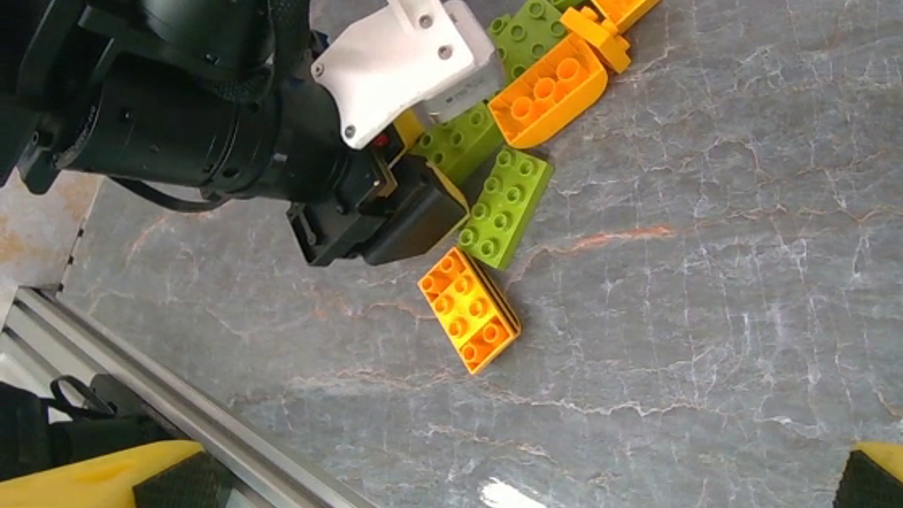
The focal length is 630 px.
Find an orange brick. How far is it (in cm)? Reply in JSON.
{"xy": [470, 308], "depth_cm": 33.0}
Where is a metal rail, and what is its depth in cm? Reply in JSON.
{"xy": [244, 465], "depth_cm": 42.3}
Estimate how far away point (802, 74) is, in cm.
29.0
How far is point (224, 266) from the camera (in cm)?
48.0
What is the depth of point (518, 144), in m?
0.34
